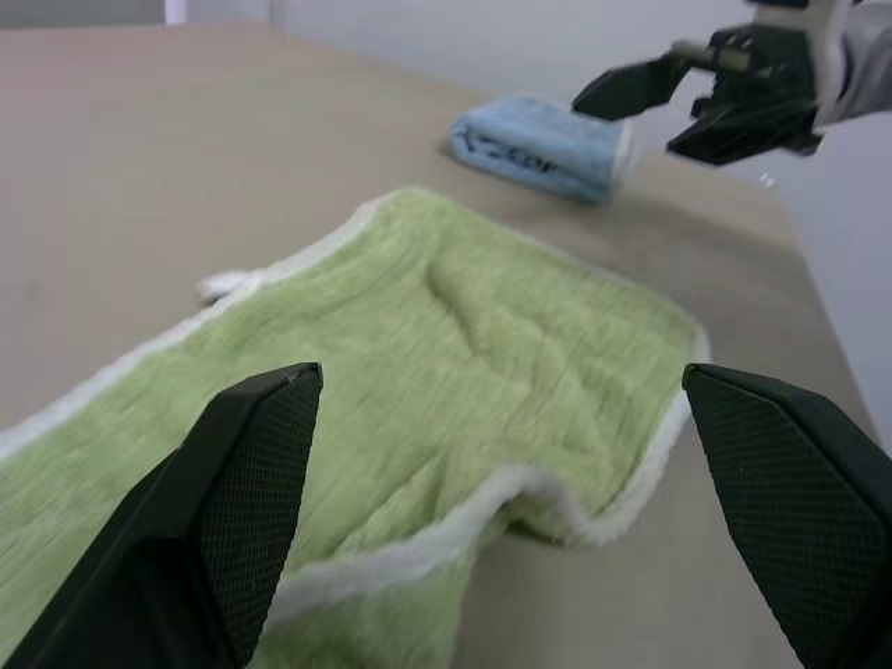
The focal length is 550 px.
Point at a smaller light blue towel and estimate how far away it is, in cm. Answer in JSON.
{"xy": [547, 147], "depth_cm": 42.1}
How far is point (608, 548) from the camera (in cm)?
17.7
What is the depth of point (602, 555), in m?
0.17
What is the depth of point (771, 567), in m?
0.08
